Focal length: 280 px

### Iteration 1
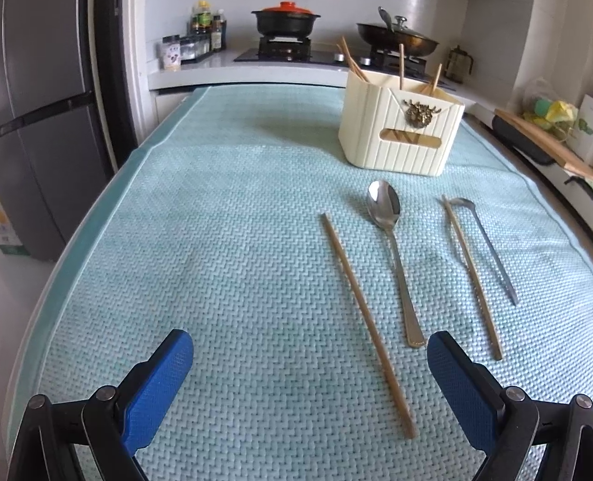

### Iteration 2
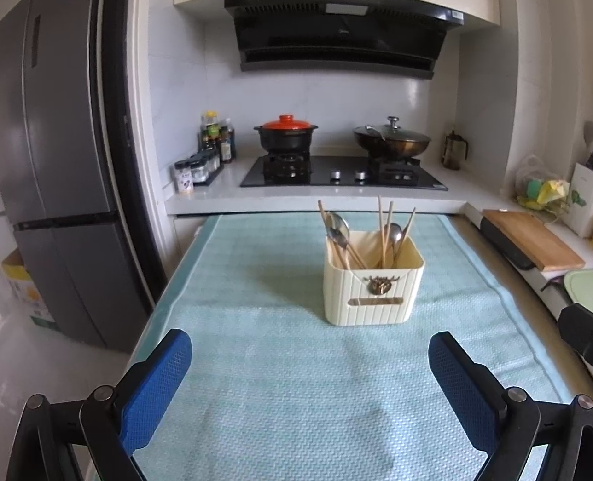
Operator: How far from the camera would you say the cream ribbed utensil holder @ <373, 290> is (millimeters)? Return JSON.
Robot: {"answer_mm": 445}
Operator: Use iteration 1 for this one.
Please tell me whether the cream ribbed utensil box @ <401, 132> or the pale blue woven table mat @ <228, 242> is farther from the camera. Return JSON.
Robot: {"answer": "cream ribbed utensil box"}
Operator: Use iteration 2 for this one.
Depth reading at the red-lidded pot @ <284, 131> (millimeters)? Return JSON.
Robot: {"answer_mm": 1003}
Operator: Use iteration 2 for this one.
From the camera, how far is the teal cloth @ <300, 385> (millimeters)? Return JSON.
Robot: {"answer_mm": 389}
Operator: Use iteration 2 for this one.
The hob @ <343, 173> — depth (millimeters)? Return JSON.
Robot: {"answer_mm": 1084}
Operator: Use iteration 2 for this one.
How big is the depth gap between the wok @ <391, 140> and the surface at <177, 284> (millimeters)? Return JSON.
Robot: {"answer_mm": 342}
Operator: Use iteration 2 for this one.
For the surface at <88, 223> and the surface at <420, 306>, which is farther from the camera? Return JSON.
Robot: {"answer": "surface at <88, 223>"}
